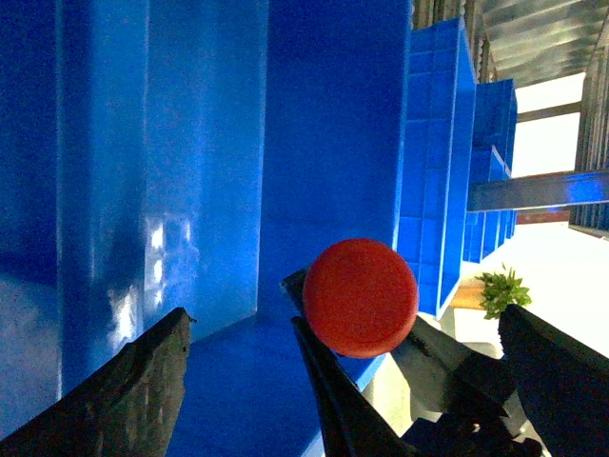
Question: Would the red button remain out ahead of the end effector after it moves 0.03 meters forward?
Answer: No

